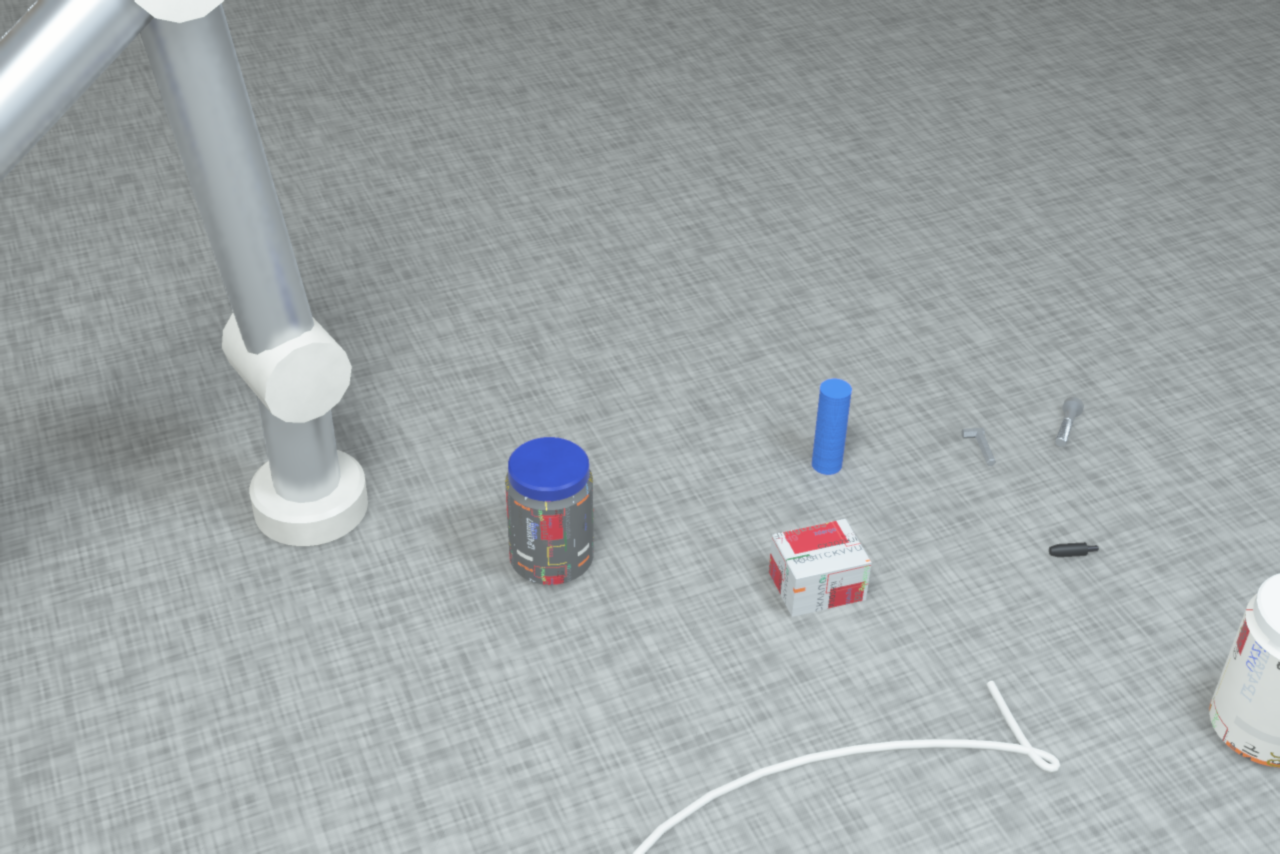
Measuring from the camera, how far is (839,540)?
1.295 m

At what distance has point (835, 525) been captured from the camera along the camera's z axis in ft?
4.292

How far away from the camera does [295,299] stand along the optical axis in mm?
1214

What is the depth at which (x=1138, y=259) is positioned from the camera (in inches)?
66.90

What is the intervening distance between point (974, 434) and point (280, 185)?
843 millimetres

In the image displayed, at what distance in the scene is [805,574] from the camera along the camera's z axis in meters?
1.264

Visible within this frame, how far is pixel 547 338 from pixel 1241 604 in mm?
694

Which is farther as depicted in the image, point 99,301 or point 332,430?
point 99,301

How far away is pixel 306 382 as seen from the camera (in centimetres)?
124.5

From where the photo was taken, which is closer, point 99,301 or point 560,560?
point 560,560

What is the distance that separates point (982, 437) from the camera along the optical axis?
4.777ft

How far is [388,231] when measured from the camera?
1.723 meters

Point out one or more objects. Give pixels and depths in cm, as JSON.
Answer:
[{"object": "box", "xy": [819, 567], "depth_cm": 127.0}]

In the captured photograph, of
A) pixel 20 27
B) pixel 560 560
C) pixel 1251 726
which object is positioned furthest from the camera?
pixel 560 560

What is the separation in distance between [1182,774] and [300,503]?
2.428 ft

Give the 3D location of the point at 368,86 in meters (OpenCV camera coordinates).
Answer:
(-0.342, -0.429, 1.975)

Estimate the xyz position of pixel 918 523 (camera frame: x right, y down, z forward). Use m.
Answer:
(0.245, 0.085, 1.378)

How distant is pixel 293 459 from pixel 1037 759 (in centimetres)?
64.0
